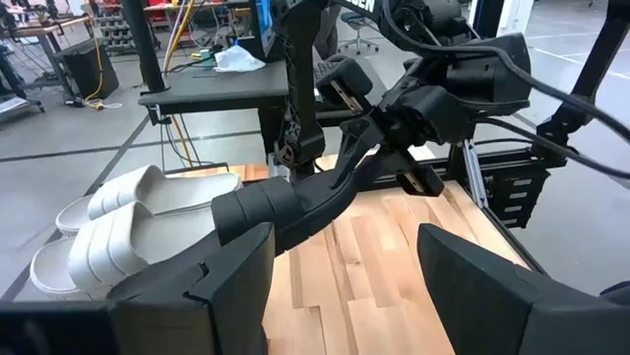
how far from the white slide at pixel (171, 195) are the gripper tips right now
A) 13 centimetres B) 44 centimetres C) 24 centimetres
B) 44 centimetres

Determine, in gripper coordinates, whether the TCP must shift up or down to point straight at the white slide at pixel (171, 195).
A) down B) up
A) down

